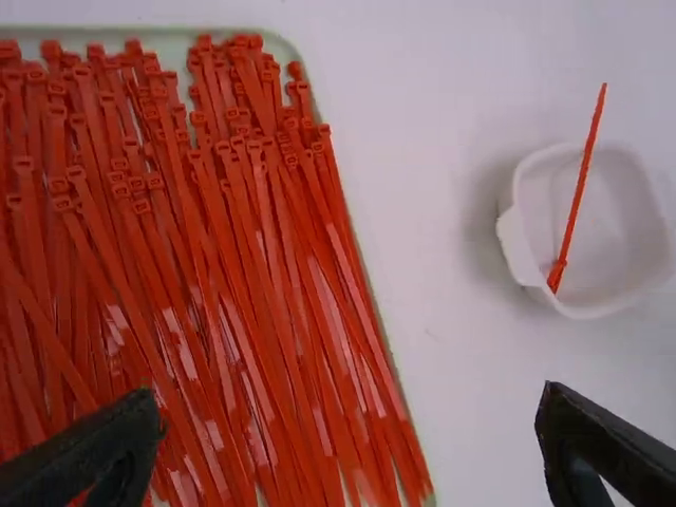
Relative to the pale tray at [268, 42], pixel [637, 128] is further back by 17 centimeters.
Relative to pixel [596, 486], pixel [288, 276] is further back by 19 centimeters.
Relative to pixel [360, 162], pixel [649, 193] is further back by 8 centimeters.
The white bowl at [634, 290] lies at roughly 36 centimeters from the camera.
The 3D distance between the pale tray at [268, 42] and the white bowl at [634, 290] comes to 37 centimeters.
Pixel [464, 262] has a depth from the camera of 34 centimeters.
